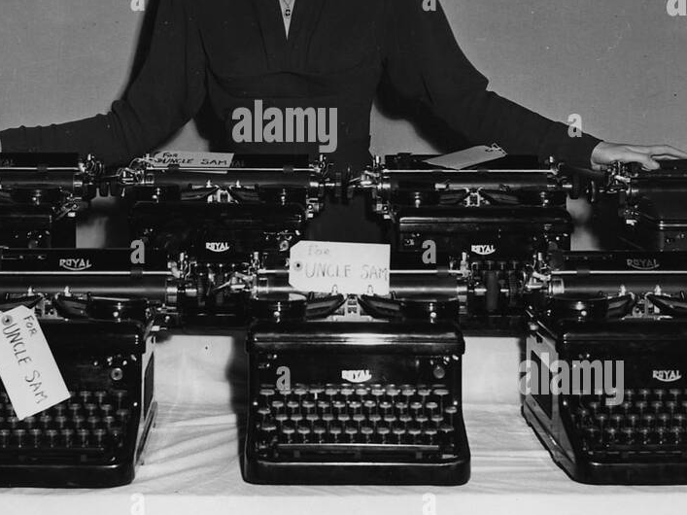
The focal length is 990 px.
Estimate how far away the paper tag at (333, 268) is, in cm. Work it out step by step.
Endpoints: (288, 267), (390, 271)
True size ≈ 19.5 cm
Size in pixels = sqrt((390 - 288)^2 + (271 - 267)^2) = 102 px
Depth = focal length * true size / size in pixels = 990 * 19.5 / 102 = 189.3 cm
